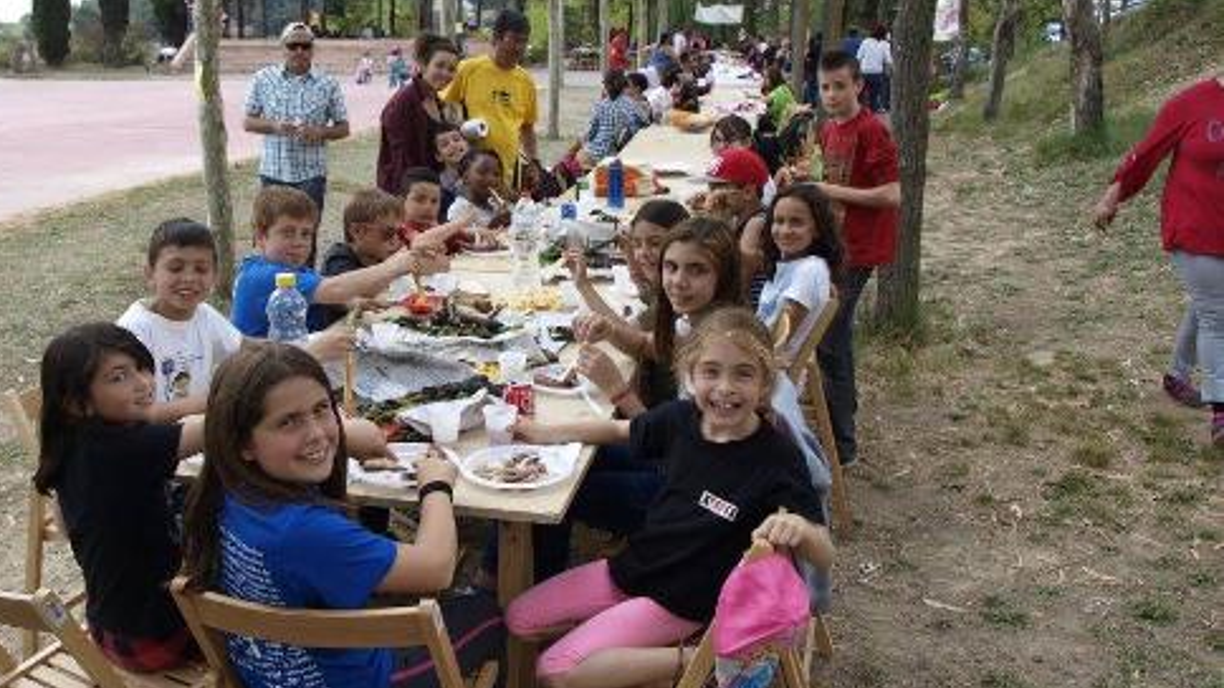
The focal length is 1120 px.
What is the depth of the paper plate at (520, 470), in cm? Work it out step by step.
Edge pixels: (456, 466), (578, 467)
True size ≈ 32.2 cm
Apparent size = sqrt((578 - 456)^2 + (467 - 466)^2) = 122 px
Depth = focal length * true size / apparent size = 1120 * 32.2 / 122 = 295.6 cm
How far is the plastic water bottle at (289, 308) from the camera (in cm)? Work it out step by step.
Edge pixels: (287, 271), (287, 343)
True size ≈ 24.4 cm
Apparent size = 343 - 271 = 72 px
Depth = focal length * true size / apparent size = 1120 * 24.4 / 72 = 379.6 cm
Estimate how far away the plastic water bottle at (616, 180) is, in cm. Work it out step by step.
Edge pixels: (615, 157), (615, 209)
True size ≈ 32.2 cm
Apparent size = 209 - 157 = 52 px
Depth = focal length * true size / apparent size = 1120 * 32.2 / 52 = 693.5 cm
